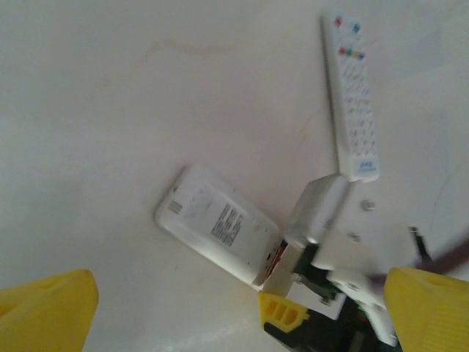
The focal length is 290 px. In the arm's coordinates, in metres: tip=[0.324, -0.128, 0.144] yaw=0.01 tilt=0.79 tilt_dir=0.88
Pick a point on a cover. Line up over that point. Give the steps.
Cover: at (319, 209)
Going straight down, the gripper lands at: (141, 246)
Offset right in the image ≈ 0.056 m
Offset up in the image ≈ 0.023 m
Image right, in the arm's axes = (cos(yaw), sin(yaw)) = (cos(0.01), sin(0.01)) = (1.000, 0.010)
Image up, in the arm's axes = (-sin(yaw), cos(yaw)) = (-0.010, 1.000)
Move = offset right × image right + offset up × image up = 0.056 × (1.000, 0.010) + 0.023 × (-0.010, 1.000) = (0.056, 0.024) m
New position = tip + move = (0.324, -0.128) + (0.056, 0.024) = (0.380, -0.104) m
Distance to move = √(0.056² + 0.024²) = 0.061 m
Lined up already (within 0.02 m)? 0.061 ≥ 0.02, so no
